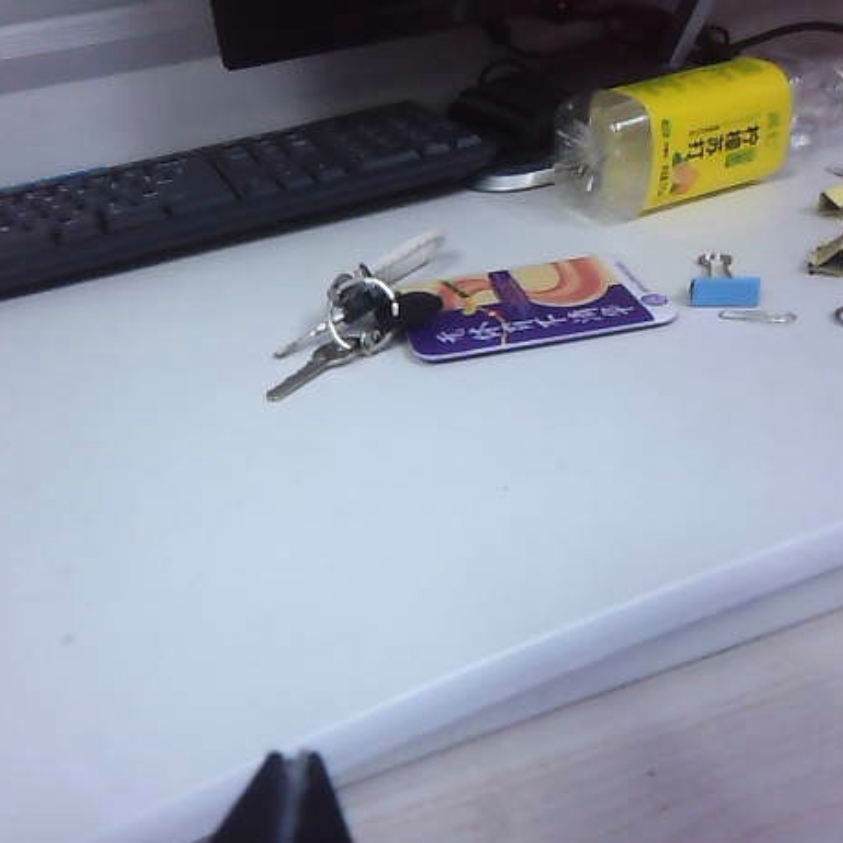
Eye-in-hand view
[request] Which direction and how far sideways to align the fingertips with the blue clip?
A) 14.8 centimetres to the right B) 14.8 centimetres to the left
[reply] A)
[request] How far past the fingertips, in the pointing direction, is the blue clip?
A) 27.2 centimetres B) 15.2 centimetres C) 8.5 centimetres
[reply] A)
